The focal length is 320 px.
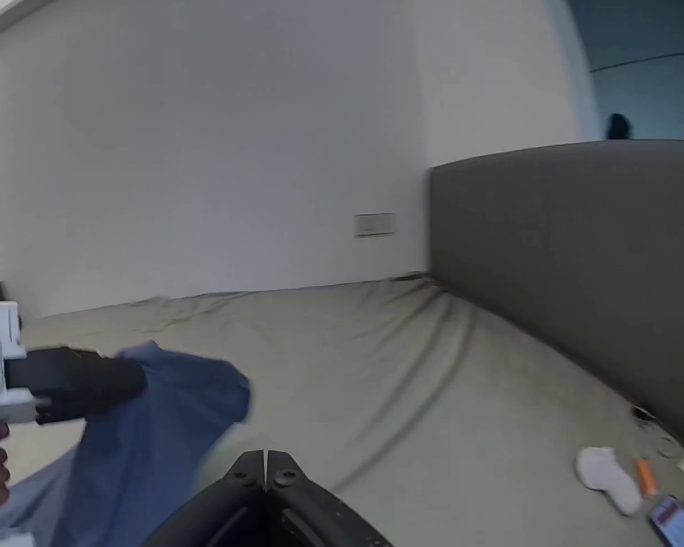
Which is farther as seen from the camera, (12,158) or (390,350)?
(12,158)

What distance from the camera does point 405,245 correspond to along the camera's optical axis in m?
1.476

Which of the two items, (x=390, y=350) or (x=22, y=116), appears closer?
(x=390, y=350)

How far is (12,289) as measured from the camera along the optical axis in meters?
1.063

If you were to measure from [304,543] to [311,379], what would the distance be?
23.85 inches

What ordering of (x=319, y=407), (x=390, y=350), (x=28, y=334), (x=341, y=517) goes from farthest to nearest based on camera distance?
(x=28, y=334)
(x=390, y=350)
(x=319, y=407)
(x=341, y=517)

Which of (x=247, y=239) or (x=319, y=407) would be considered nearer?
(x=319, y=407)

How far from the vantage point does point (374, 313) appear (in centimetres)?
102.9

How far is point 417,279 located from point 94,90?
1.769 m

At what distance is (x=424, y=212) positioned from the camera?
1.456 m

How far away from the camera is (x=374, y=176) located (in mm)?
1386

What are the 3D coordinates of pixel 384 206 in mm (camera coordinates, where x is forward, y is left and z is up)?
(1421, -196, 299)

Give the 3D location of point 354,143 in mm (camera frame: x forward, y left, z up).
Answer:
(1341, -72, 569)

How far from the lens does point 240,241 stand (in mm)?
1323

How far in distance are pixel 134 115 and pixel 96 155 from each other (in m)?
0.258

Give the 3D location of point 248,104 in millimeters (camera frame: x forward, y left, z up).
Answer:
(1216, 361, 740)

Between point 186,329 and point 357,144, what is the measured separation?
1.031m

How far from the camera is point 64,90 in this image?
97.6 cm

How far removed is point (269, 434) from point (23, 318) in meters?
1.729

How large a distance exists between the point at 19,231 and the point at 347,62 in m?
1.823

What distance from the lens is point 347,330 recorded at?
2.943 ft

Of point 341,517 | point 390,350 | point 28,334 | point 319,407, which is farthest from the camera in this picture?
point 28,334

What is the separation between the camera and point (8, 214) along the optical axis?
996 mm
